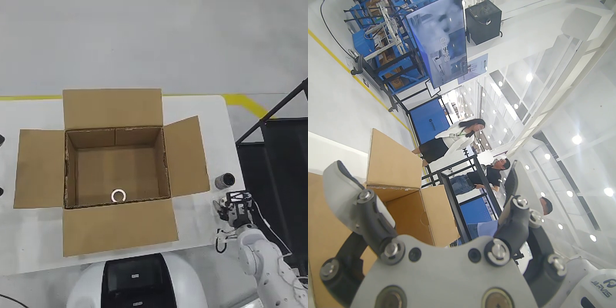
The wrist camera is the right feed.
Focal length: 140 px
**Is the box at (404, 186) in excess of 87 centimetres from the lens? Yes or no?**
no

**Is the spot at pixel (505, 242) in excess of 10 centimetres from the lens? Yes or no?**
no

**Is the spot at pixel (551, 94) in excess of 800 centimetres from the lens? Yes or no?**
no

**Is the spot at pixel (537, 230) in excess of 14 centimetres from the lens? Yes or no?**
no

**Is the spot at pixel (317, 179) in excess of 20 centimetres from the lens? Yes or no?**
yes

